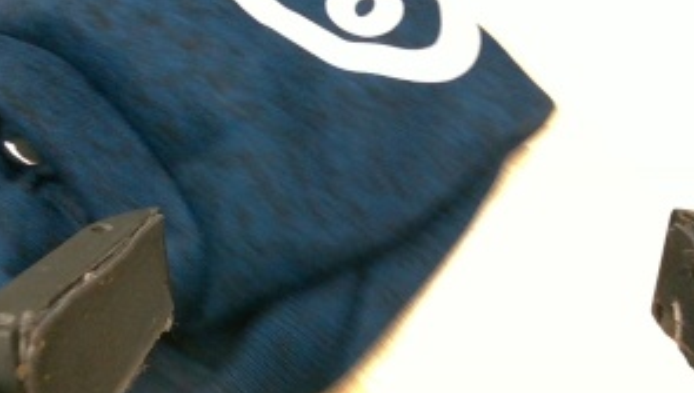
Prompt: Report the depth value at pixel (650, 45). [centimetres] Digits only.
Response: 20.5

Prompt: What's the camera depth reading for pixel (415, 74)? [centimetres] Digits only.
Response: 17.0

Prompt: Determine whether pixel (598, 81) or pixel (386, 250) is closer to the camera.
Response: pixel (386, 250)

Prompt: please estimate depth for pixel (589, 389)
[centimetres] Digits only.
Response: 14.3

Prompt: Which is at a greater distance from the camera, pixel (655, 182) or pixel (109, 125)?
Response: pixel (655, 182)

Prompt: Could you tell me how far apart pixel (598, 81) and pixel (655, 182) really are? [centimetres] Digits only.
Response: 4.6

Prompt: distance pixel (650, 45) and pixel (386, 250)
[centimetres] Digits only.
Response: 14.7

